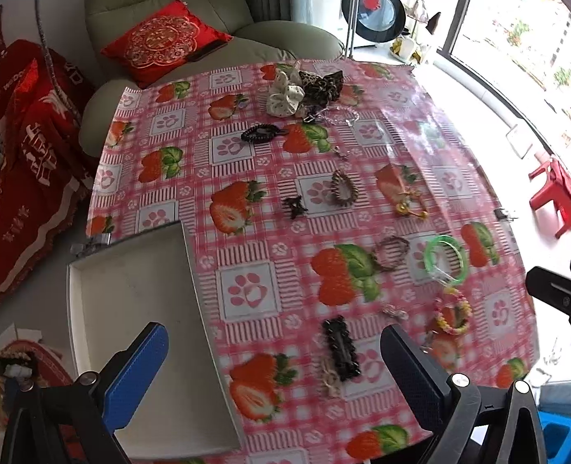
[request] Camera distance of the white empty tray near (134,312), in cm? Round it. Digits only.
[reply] 28
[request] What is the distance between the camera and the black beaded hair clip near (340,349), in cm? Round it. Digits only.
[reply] 27
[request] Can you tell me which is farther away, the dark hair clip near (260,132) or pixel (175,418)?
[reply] dark hair clip near (260,132)
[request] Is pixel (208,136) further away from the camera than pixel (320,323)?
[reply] yes
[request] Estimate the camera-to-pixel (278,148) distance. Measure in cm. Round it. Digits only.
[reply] 41
